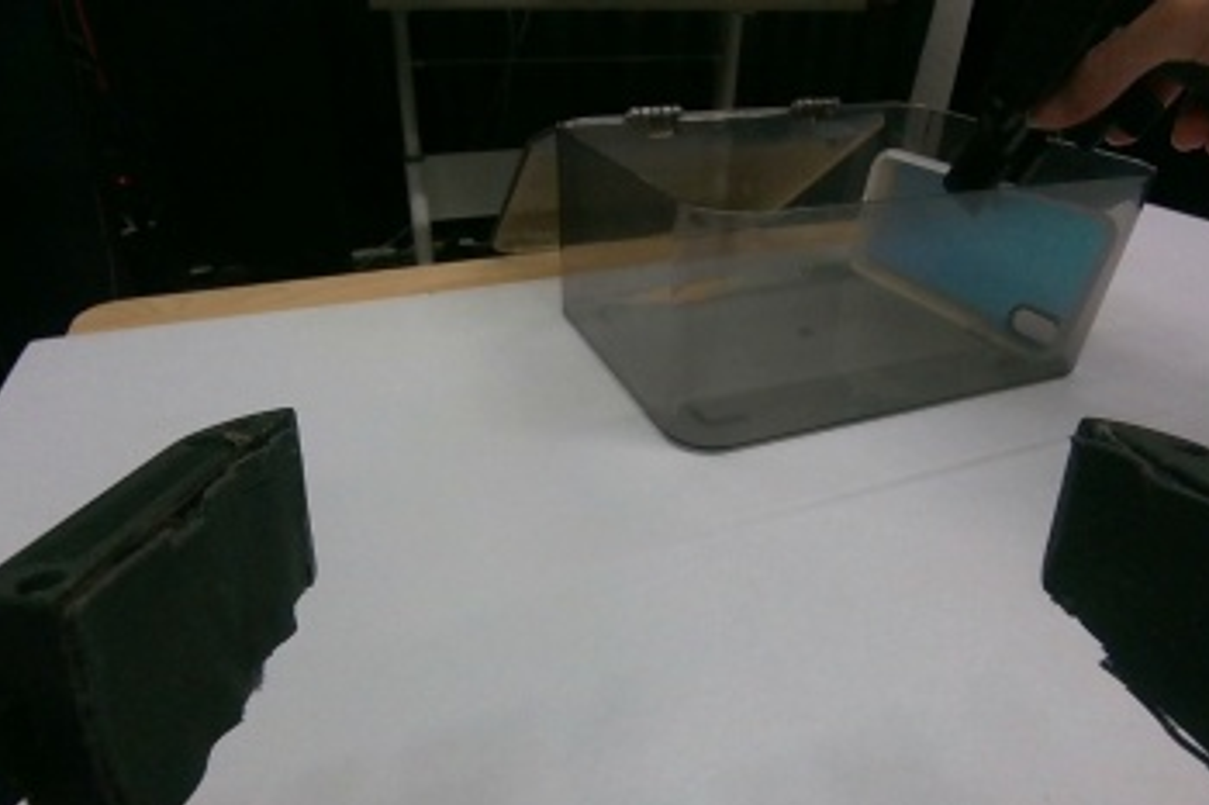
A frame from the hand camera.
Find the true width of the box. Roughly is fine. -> 25 centimetres.
